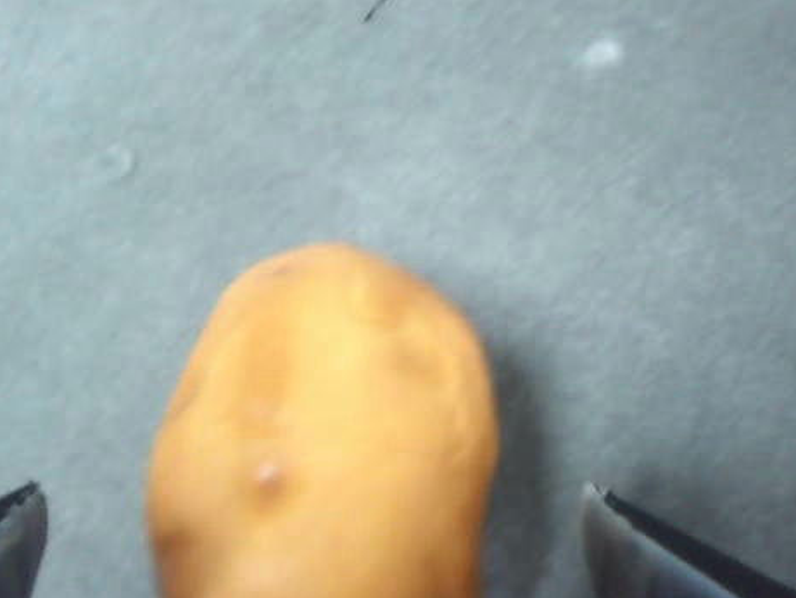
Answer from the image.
Where do I need to move, side to side and up and down, to be pointing at the potato? Answer in a sentence.
Answer: Lining up the fingers on the potato means moving them 0 centimeters left and 1 centimeter up.
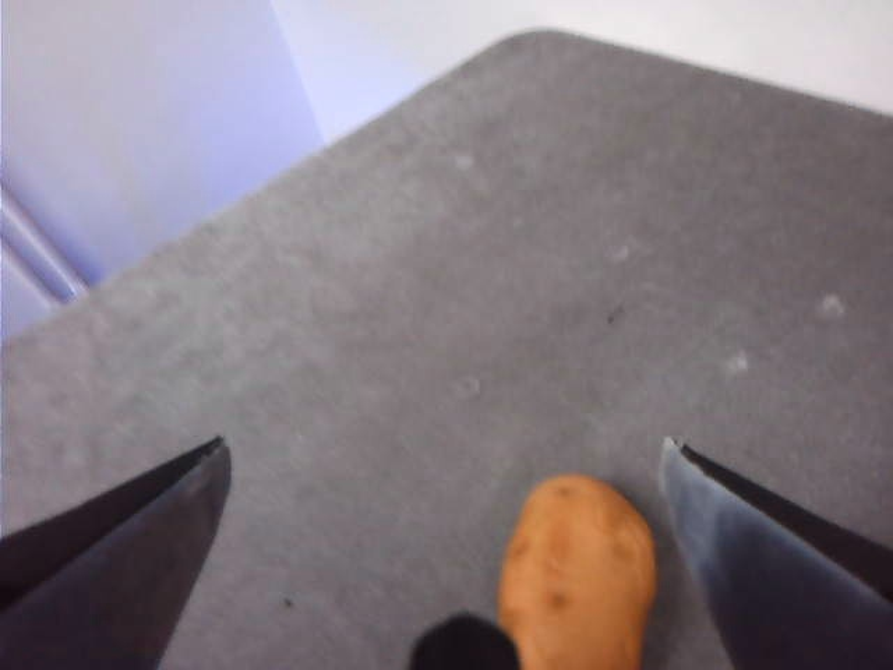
Where do I need to move, side to side and up and down, to be pointing at the potato? Answer in a sentence.
Answer: Lining up the fingers on the potato means moving them 5 centimeters right and 10 centimeters down.
